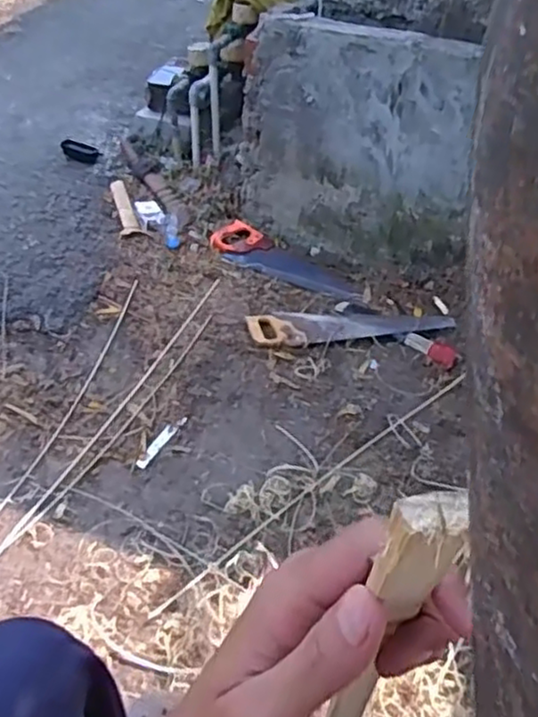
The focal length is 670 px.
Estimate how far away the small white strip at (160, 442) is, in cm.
138.0
